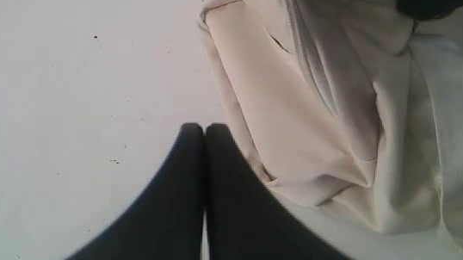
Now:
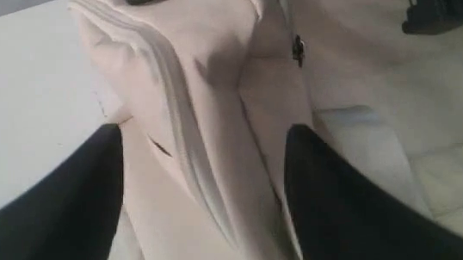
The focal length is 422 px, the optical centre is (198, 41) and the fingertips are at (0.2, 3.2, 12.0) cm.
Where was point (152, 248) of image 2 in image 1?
[250, 104]
